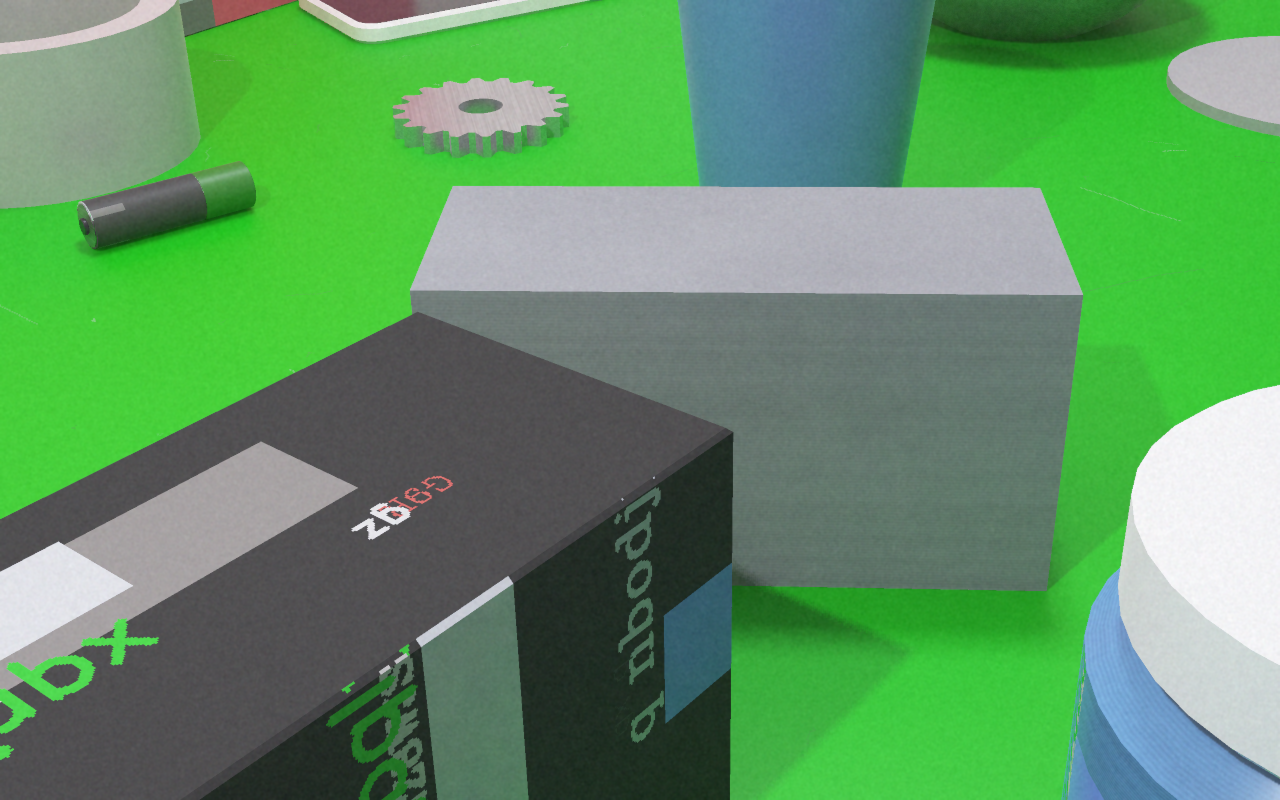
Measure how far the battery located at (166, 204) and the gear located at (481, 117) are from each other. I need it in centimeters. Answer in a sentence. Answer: The 3D distance between the battery located at (166, 204) and the gear located at (481, 117) comes to 11.5 centimetres.
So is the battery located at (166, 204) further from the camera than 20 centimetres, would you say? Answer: Yes.
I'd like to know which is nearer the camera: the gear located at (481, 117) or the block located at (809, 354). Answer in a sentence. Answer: Of the gear located at (481, 117) and the block located at (809, 354), the one in front from the camera's view is the block.
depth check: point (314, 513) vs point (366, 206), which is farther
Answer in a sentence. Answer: In terms of distance to the camera, between point (314, 513) and point (366, 206) the larger belongs to point (366, 206).
